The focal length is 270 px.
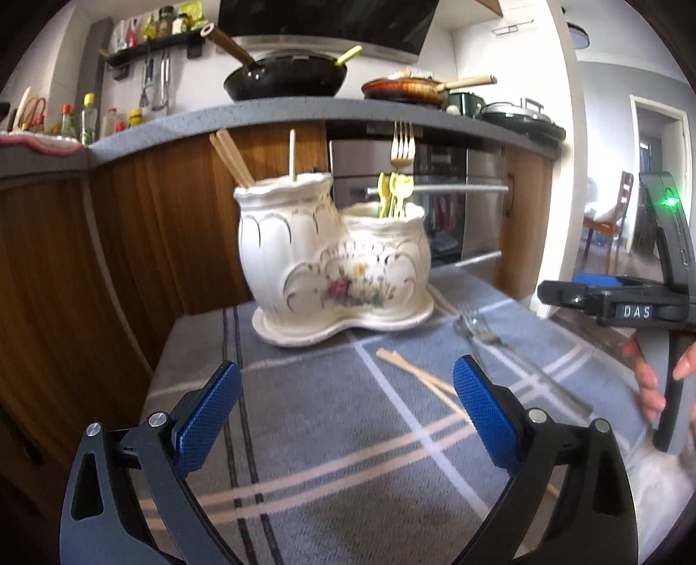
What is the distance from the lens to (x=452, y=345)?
0.787ft

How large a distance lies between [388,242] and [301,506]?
0.197 meters

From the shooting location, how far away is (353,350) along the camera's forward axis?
0.808 feet

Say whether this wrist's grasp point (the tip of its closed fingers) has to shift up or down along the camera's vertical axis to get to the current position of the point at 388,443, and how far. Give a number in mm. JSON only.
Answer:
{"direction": "down", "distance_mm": 69}

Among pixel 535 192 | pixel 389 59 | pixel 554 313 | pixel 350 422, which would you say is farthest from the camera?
pixel 554 313

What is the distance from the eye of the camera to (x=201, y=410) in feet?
0.236

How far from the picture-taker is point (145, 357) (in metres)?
0.443

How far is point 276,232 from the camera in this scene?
0.188 metres

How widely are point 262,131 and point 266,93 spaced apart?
10.10 inches

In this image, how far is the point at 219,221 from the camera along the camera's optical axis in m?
0.425

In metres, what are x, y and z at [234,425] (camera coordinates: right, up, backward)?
(-0.085, -0.103, -0.167)

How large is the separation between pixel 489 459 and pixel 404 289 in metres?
0.152

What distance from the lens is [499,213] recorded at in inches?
29.05

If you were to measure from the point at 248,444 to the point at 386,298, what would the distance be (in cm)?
16.1

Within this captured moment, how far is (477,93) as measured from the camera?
0.992 metres

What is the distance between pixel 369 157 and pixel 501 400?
20.63 inches

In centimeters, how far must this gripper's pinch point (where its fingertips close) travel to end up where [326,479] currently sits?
8.3

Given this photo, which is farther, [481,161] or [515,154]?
[515,154]

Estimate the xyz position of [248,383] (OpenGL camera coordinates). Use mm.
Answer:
(-86, -82, -209)

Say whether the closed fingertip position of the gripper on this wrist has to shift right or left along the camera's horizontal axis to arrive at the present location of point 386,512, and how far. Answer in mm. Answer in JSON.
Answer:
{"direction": "right", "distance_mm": 21}

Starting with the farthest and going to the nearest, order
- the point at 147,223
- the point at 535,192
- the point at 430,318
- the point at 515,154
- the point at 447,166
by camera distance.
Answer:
1. the point at 535,192
2. the point at 515,154
3. the point at 447,166
4. the point at 147,223
5. the point at 430,318

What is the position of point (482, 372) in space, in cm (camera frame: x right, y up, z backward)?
(5.2, -3.3, -9.1)

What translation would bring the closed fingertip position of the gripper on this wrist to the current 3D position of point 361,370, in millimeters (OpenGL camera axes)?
(12, -36, -91)

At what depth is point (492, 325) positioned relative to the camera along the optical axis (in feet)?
0.855

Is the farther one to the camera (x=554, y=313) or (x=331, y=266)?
(x=554, y=313)

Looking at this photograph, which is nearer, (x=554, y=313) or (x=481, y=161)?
(x=481, y=161)

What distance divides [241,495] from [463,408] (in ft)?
0.542
